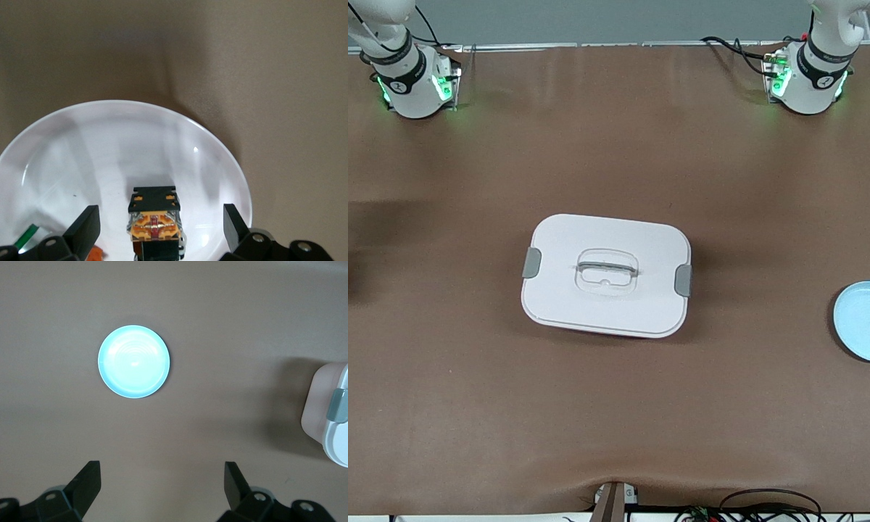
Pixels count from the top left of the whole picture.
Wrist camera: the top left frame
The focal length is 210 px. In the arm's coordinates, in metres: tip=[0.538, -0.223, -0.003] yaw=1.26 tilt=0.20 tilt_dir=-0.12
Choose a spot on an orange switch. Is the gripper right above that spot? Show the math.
Orange switch: pixel (153, 217)
Spot straight below the gripper: (161, 207)
Error right in the image ≈ -0.004 m
Error up in the image ≈ 0.016 m, ignoring height (the point only appears below the landing spot because of the viewpoint)
Image right, in the arm's axes = (cos(yaw), sin(yaw)) = (cos(1.26), sin(1.26)) = (0.306, 0.952)
Image up, in the arm's axes = (-sin(yaw), cos(yaw)) = (-0.952, 0.306)
Move = error right · image right + error up · image up = -0.004 · (0.306, 0.952) + 0.016 · (-0.952, 0.306) = (-0.016, 0.001) m
New position = tip + move = (0.538, -0.223) + (-0.016, 0.001) = (0.522, -0.222) m
Length of the move = √((-0.016)² + 0.001²) = 0.016 m
Lined up (within 0.02 m)? 0.016 < 0.02, so yes
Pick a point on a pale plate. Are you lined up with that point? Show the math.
Pale plate: pixel (108, 141)
Spot straight below the gripper: (161, 207)
Error right in the image ≈ -0.034 m
Error up in the image ≈ 0.057 m
Image right, in the arm's axes = (cos(yaw), sin(yaw)) = (cos(1.26), sin(1.26)) = (0.306, 0.952)
Image up, in the arm's axes = (-sin(yaw), cos(yaw)) = (-0.952, 0.306)
Move = error right · image right + error up · image up = -0.034 · (0.306, 0.952) + 0.057 · (-0.952, 0.306) = (-0.065, -0.015) m
New position = tip + move = (0.538, -0.223) + (-0.065, -0.015) = (0.473, -0.238) m
Length of the move = √((-0.065)² + (-0.015)²) = 0.067 m
Lined up (within 0.02 m)? 0.067 ≥ 0.02, so no
